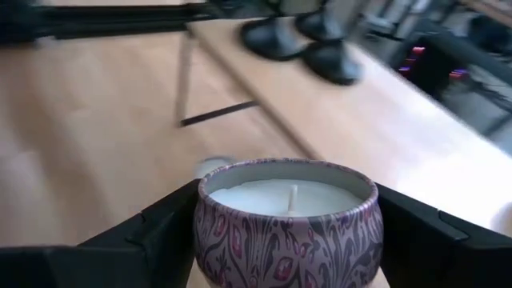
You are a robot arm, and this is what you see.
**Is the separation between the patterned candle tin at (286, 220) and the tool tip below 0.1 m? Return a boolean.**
true

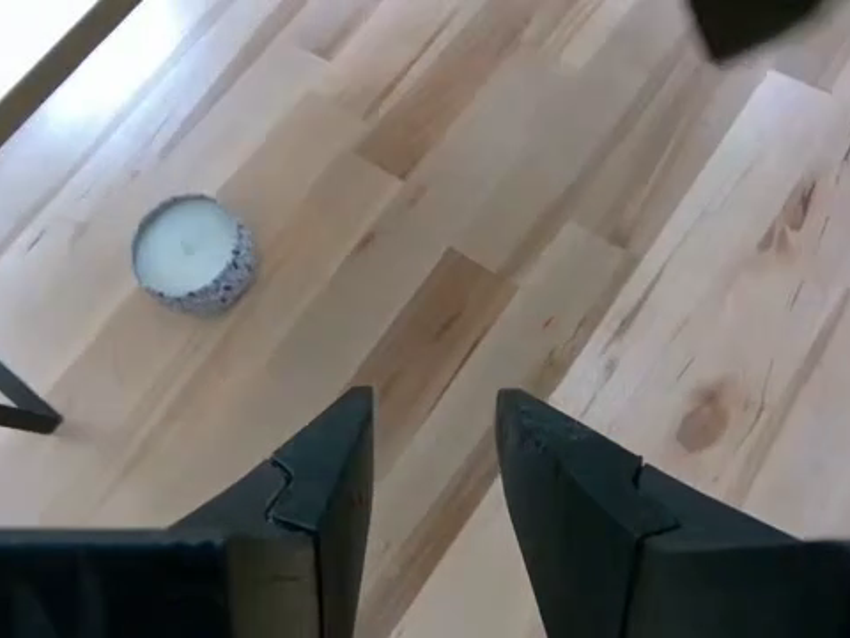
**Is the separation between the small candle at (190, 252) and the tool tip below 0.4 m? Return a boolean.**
true

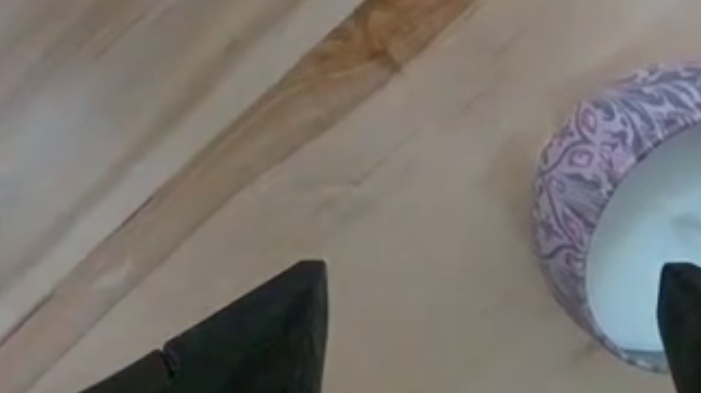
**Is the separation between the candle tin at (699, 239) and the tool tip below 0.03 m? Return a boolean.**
false

